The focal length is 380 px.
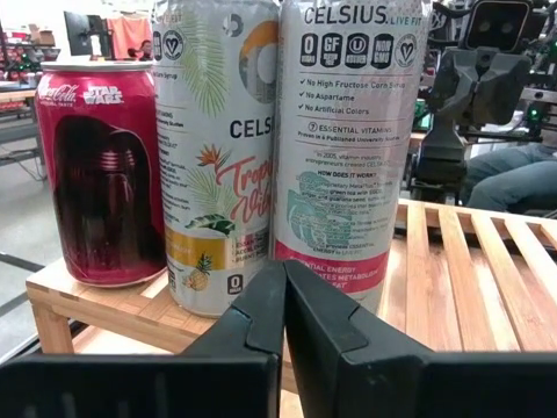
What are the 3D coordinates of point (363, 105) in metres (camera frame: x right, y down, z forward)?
(0.029, -0.035, 0.131)

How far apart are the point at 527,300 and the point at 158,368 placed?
25.5 centimetres

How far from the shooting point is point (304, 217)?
0.485ft

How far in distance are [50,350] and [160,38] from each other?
209 millimetres

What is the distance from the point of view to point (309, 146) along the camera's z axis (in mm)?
137

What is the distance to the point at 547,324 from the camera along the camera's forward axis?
21.5 centimetres

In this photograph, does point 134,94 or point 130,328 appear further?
point 130,328

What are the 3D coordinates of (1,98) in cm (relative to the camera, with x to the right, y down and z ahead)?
(-218.2, -87.5, 278.9)

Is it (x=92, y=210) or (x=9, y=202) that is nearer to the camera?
(x=92, y=210)

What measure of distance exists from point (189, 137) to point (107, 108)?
0.048 metres

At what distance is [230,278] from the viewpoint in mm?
184

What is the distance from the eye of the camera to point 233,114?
0.158m

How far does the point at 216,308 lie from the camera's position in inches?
7.55

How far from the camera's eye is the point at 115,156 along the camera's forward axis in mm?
182

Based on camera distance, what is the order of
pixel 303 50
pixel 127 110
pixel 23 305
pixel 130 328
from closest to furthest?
pixel 303 50, pixel 127 110, pixel 130 328, pixel 23 305

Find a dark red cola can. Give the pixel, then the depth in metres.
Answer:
[103,174], 0.183 metres

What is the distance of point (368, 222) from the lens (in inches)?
5.90

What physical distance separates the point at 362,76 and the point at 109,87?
0.118 m
